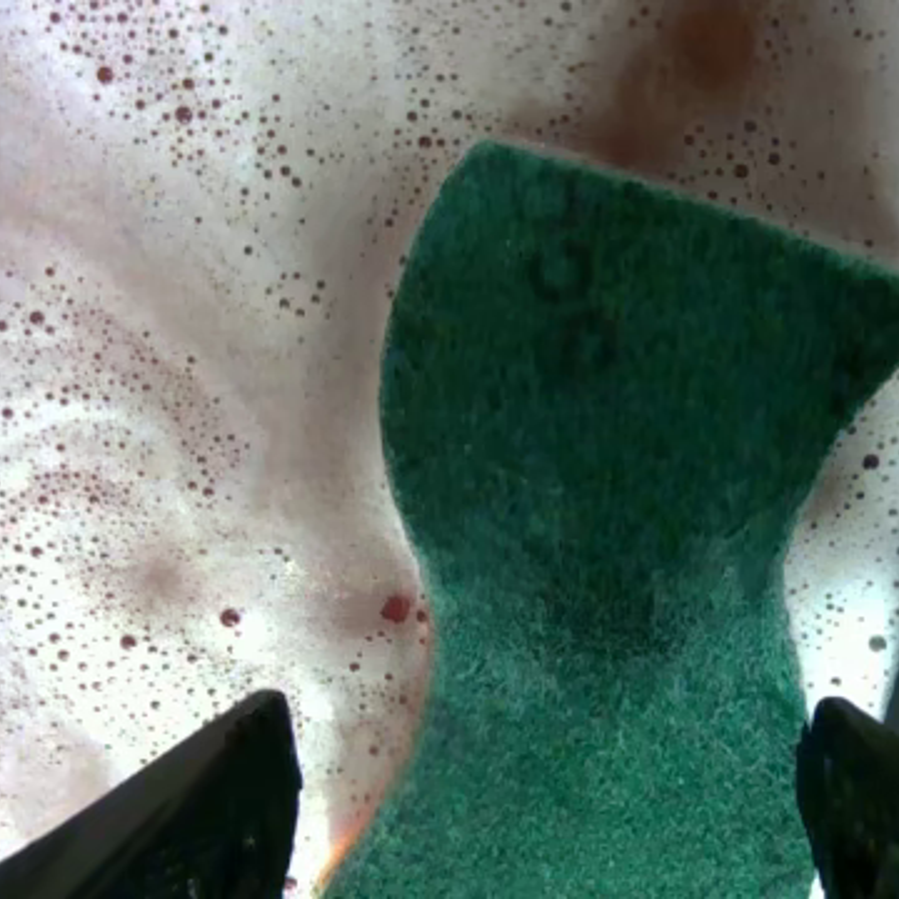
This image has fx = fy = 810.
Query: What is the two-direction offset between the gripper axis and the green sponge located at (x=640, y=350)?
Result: right: 1.2cm, then up: 3.8cm
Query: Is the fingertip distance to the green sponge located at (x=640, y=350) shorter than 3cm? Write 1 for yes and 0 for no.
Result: 0
